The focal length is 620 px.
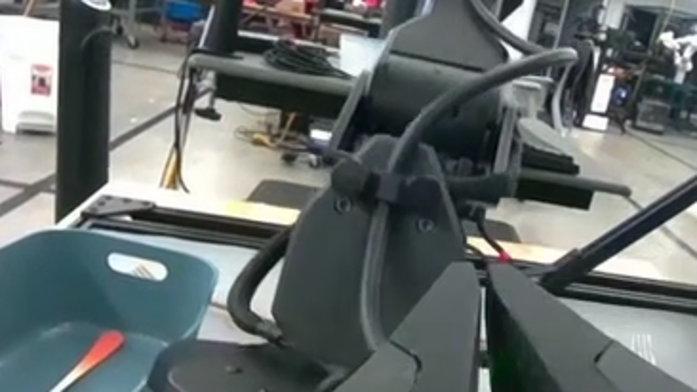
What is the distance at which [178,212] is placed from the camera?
28.44 inches

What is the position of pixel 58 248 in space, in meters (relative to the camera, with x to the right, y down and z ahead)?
(-0.213, 0.038, 0.487)

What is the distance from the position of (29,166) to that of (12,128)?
568mm

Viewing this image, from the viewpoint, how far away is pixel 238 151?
3.84 meters

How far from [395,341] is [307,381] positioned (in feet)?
0.50

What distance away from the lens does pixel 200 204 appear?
0.76 meters

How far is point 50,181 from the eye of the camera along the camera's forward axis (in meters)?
2.99

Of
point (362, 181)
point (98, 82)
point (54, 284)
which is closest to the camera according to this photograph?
point (362, 181)

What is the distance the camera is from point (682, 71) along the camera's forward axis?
478.7 centimetres

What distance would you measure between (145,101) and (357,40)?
142.11 inches

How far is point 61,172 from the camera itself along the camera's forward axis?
1.91 metres

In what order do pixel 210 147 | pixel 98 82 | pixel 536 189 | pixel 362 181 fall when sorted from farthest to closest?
pixel 210 147 → pixel 98 82 → pixel 536 189 → pixel 362 181

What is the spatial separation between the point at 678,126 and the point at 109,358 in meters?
5.42

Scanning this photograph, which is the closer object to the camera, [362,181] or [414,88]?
[362,181]

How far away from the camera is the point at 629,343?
1.995 ft

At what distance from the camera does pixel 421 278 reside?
0.20m

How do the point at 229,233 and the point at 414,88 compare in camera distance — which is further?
the point at 229,233

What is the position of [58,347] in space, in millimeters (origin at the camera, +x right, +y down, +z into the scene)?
(-207, 109, 474)

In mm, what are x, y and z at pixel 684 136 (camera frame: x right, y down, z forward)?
(2887, -514, 4964)

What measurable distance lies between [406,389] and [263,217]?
27.68 inches

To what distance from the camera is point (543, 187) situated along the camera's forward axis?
1.03 metres

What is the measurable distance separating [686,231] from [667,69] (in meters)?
1.77

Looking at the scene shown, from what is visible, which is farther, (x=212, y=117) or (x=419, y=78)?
(x=212, y=117)
